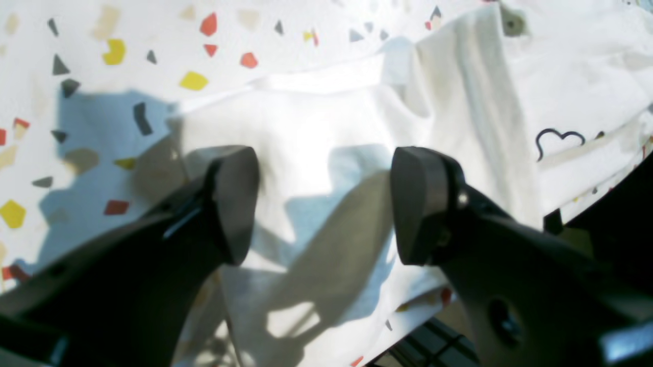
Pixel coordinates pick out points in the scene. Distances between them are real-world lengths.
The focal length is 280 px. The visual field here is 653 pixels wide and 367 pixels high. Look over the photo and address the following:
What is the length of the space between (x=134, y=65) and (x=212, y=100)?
0.113 ft

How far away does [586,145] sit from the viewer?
216 millimetres

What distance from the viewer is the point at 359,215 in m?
0.15

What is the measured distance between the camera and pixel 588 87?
8.45 inches

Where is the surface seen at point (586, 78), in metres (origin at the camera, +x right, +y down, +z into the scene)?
(0.200, -0.085, 0.214)

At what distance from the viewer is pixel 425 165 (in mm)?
81

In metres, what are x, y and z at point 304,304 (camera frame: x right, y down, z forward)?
(-0.014, 0.062, 0.145)

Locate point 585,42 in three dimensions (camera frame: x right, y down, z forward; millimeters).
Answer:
(199, -113, 213)

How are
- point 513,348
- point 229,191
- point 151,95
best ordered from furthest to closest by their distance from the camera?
point 151,95 > point 229,191 > point 513,348

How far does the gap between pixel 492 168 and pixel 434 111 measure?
0.05 m

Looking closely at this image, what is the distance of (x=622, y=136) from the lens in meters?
0.23

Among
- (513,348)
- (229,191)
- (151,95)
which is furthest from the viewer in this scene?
(151,95)

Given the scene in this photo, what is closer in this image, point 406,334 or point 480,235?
point 480,235

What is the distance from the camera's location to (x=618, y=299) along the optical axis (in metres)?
0.04

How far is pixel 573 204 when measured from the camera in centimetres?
22.0

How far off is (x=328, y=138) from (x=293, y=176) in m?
0.03

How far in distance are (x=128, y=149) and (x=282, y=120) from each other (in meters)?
0.07

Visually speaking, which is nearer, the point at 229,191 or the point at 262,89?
the point at 229,191

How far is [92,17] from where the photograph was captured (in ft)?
0.38

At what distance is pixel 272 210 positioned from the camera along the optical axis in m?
0.14

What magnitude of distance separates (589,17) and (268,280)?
31.2cm

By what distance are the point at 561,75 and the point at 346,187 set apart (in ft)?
0.65

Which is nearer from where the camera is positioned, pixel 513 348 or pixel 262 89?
pixel 513 348
